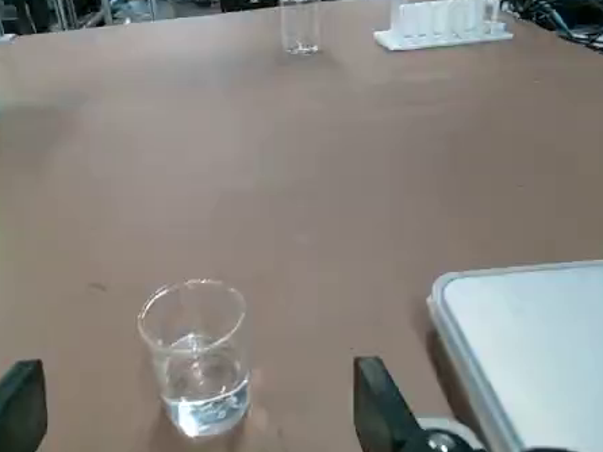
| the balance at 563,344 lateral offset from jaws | Right: 19.0 centimetres |
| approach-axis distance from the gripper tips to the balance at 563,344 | 12.6 centimetres |
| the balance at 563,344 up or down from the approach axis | Down |
